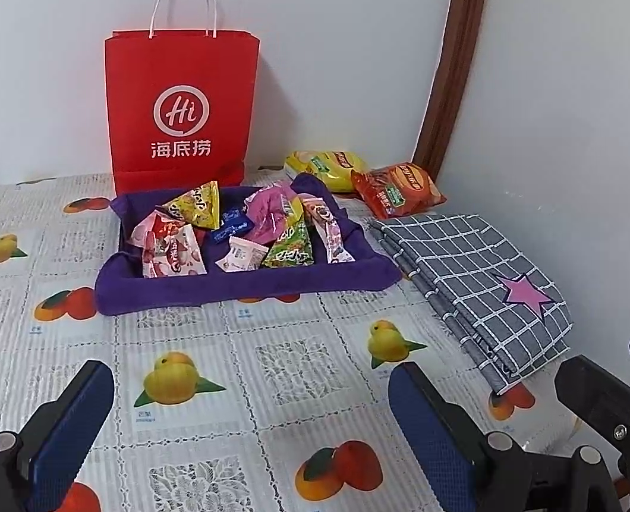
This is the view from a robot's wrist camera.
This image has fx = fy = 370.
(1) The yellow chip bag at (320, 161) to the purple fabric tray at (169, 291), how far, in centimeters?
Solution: 40.2
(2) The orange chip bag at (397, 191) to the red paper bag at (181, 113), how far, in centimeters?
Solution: 39.4
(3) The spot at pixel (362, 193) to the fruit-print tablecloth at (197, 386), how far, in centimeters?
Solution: 45.7
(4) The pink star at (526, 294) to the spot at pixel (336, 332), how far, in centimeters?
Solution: 32.8
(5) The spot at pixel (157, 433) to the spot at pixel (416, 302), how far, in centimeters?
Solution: 36.0
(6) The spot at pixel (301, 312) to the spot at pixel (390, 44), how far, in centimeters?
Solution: 58.9
